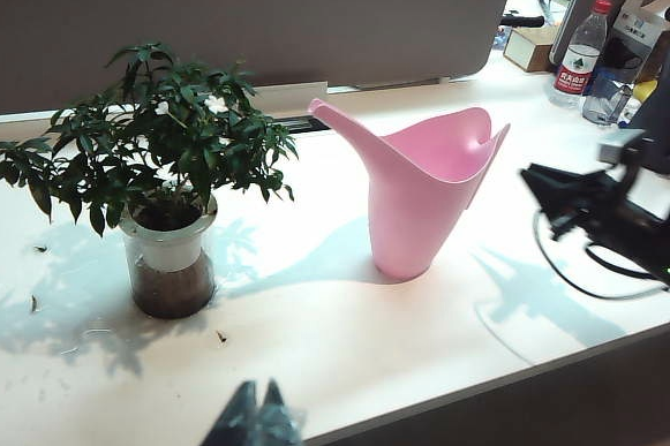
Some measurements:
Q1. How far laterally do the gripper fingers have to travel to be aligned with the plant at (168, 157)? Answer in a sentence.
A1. It's 12.4 cm left.

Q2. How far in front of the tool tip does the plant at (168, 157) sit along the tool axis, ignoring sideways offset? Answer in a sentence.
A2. It's 36.9 cm.

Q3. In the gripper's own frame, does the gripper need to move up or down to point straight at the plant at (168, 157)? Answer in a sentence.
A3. Move down.

